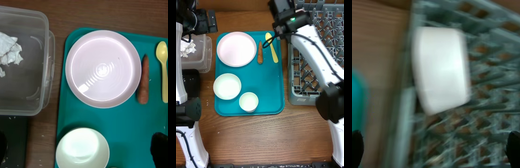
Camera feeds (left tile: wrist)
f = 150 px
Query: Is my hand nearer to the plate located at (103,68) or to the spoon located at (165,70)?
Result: The plate
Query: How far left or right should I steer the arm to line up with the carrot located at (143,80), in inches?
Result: Right: 6.3 in
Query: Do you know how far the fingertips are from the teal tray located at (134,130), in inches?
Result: About 13.6 in
